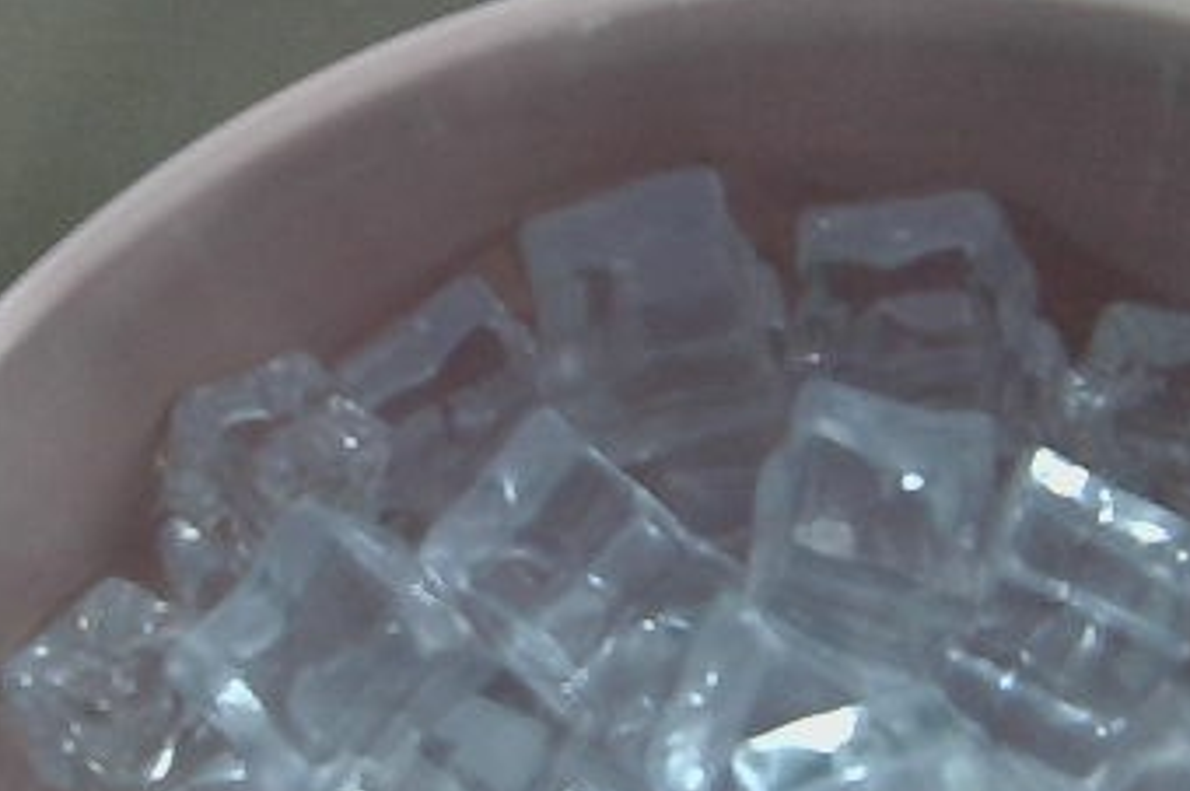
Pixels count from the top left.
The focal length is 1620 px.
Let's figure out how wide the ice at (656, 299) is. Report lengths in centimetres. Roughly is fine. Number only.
3

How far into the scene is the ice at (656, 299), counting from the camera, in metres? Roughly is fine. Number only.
0.18

